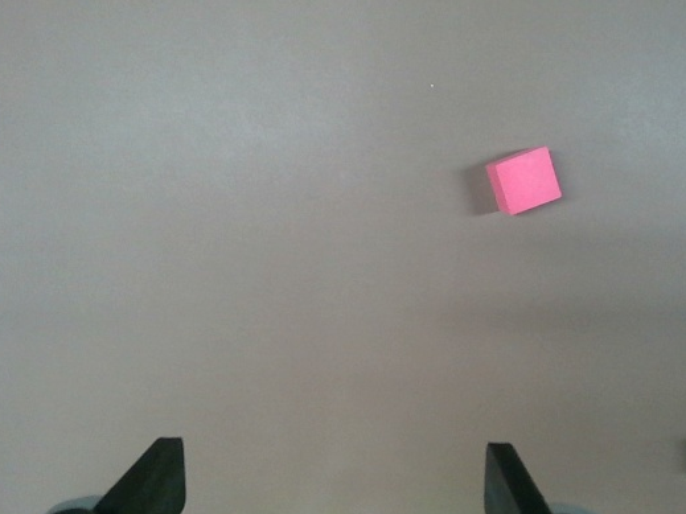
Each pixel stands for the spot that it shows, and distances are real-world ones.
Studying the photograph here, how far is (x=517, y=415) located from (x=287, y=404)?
312mm

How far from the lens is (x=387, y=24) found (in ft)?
1.983

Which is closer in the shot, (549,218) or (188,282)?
(549,218)

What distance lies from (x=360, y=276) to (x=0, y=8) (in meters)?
0.544

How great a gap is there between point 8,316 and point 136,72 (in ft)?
1.248

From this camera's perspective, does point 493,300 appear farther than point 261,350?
No

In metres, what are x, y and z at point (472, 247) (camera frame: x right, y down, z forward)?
(0.163, -0.011, 0.638)

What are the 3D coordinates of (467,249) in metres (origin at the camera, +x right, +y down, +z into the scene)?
(0.157, -0.010, 0.639)

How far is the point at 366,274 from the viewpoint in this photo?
2.159ft

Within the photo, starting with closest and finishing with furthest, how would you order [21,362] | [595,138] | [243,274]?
[595,138] < [243,274] < [21,362]

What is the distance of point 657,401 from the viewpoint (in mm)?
645

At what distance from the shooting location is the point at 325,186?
0.644 metres

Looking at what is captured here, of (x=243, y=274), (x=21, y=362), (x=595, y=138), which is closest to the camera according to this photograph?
(x=595, y=138)

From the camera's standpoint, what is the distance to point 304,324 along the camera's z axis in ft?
2.226

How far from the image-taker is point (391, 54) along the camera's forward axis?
610 mm

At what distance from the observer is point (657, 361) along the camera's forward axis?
2.087ft

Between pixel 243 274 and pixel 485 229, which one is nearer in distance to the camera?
pixel 485 229

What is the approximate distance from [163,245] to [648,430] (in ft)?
2.259

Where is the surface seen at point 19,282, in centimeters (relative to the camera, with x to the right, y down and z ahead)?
(-43.8, 3.5, 71.0)

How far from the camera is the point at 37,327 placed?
0.720 metres

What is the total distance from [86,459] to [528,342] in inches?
25.55

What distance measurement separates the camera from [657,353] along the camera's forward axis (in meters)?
0.634

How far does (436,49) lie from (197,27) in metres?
0.286
